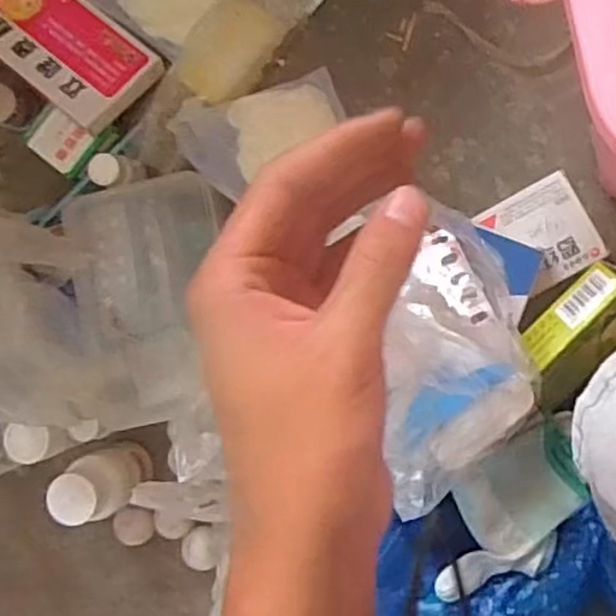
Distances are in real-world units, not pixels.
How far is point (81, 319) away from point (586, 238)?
0.363m

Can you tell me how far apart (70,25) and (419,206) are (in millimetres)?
445

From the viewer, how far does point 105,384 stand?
1.756ft

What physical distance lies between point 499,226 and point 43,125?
361 mm

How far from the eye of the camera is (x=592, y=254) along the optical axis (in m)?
0.506

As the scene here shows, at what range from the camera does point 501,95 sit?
53.7 cm

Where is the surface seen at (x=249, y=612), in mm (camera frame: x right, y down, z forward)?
(-17, 93, 241)

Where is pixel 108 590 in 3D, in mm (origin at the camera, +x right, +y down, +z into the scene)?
(-155, 222, 635)

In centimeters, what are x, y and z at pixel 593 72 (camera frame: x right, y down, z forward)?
(11.2, -9.2, 27.4)

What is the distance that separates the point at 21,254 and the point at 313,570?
0.340m

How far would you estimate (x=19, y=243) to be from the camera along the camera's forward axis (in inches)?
19.56

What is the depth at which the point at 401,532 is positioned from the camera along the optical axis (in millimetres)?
517

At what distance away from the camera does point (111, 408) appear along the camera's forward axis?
0.570 meters

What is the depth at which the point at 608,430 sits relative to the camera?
39.7cm

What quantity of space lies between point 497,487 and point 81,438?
0.301 m

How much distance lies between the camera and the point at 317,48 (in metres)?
0.564

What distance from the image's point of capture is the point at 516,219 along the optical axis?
51.8 cm
